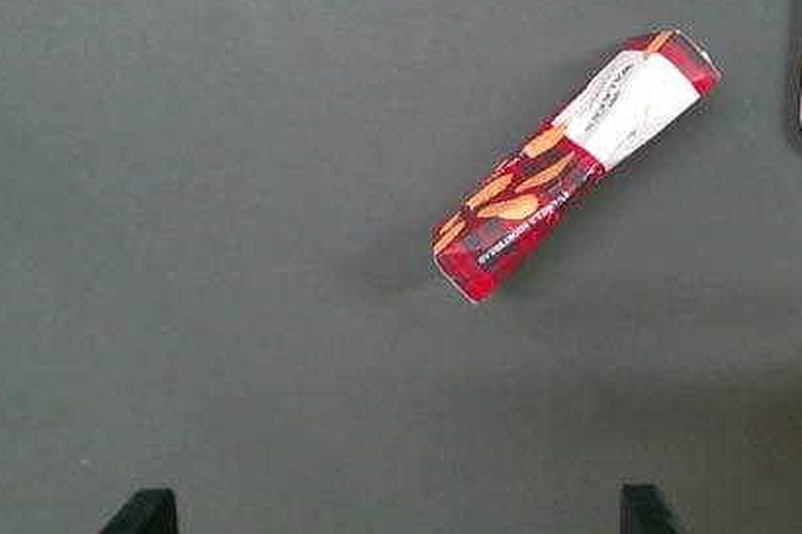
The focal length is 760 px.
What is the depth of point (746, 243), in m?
0.59
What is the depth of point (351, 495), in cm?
63.3
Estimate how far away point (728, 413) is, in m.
0.61
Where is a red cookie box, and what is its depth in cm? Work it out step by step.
Pixel: (572, 165)
Edges: (445, 274), (693, 44)
Span in pixels = sqrt((693 - 445)^2 + (274 - 44)^2) = 338 px
Physical span ≈ 20.9 cm
Distance from the camera = focal length * physical span / span in pixels = 760 * 20.9 / 338 = 47.0 cm
